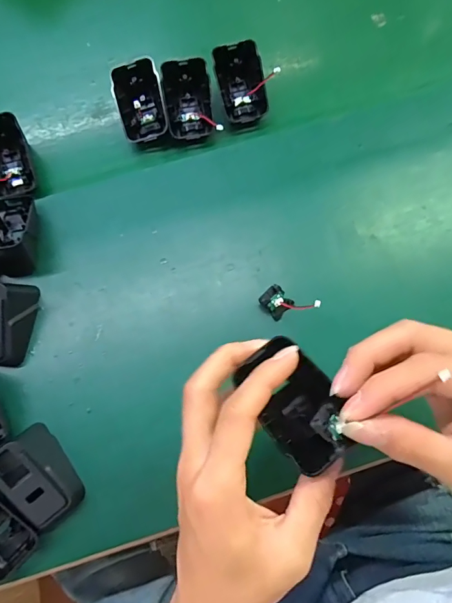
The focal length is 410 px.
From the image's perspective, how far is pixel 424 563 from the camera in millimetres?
379

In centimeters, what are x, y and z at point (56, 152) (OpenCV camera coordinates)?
(-16.4, -14.4, 39.4)

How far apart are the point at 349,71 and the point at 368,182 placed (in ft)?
2.790

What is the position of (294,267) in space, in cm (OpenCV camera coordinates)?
(5.9, -2.9, 34.8)

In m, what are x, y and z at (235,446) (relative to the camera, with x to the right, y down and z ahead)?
(0.005, 0.072, 0.202)

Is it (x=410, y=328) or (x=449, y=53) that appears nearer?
(x=410, y=328)

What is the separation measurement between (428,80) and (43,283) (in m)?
1.060

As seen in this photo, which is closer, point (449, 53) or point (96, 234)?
point (96, 234)

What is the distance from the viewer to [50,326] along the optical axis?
0.340m

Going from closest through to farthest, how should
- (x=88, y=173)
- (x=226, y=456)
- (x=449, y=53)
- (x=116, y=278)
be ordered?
(x=226, y=456)
(x=116, y=278)
(x=88, y=173)
(x=449, y=53)

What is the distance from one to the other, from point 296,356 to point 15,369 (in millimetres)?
235

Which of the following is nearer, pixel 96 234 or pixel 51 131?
pixel 96 234

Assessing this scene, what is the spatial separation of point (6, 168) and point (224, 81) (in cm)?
22.0

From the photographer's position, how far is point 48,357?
1.088ft

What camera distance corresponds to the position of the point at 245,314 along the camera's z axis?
0.340 m

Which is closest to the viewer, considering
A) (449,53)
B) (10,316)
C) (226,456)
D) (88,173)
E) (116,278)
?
(226,456)

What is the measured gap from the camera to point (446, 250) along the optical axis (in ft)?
1.148

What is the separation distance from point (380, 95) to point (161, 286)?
101.5cm

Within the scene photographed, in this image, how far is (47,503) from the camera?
0.938ft

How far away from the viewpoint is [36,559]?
11.35 inches

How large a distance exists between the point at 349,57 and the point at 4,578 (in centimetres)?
117.9

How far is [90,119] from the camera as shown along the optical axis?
0.404 meters

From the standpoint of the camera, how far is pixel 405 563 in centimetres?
38.1
